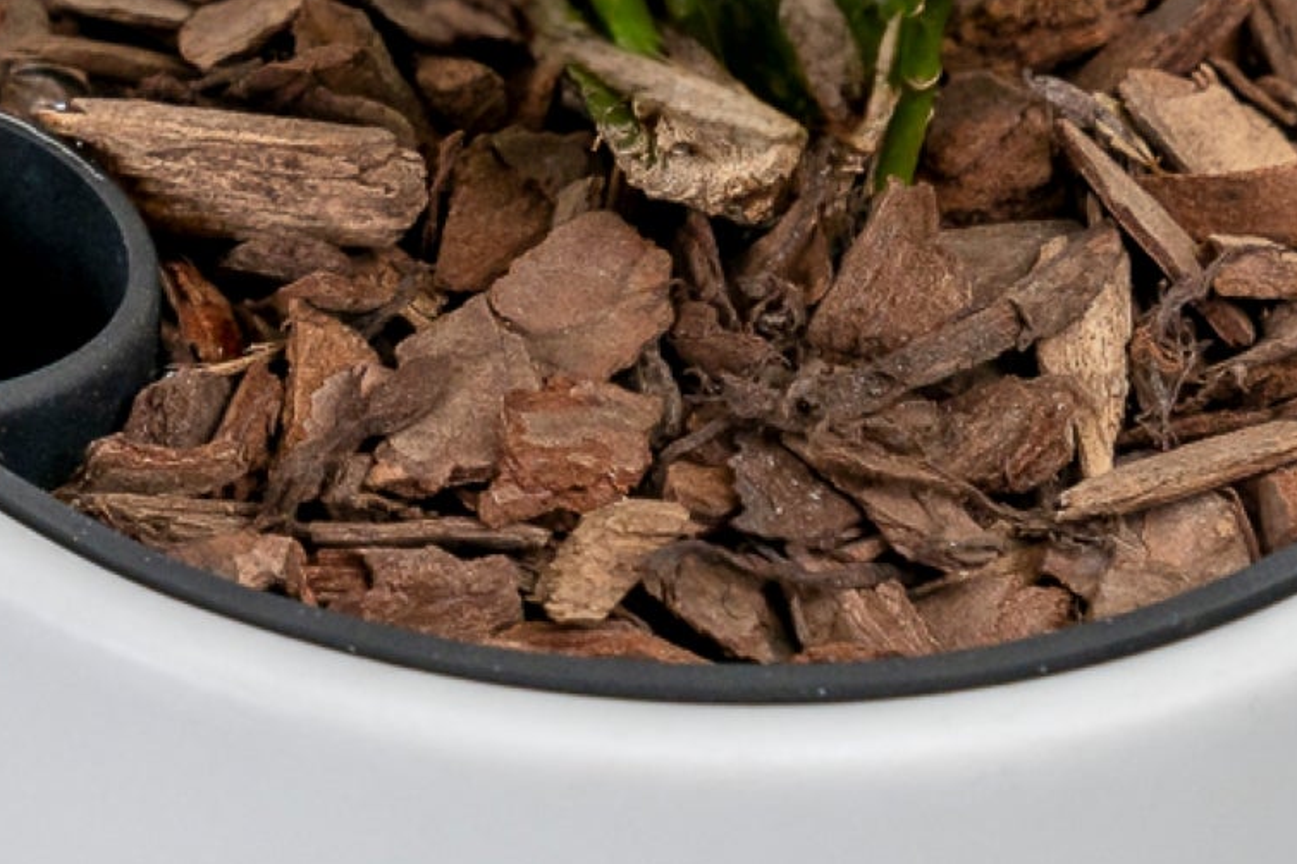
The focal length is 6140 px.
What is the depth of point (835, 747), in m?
0.41
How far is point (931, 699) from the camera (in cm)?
41.8
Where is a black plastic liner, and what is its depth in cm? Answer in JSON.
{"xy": [100, 300], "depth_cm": 47.6}
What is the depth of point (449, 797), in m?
0.42
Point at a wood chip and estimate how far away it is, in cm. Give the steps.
Pixel: (252, 169)
Endpoints: (42, 126), (425, 200)
Span in pixels = sqrt((425 - 42)**2 + (200 - 126)**2) = 390 px
Real span ~ 3.1 cm
Depth = focal length * real span / span in pixels = 6140 * 3.1 / 390 = 48.8 cm
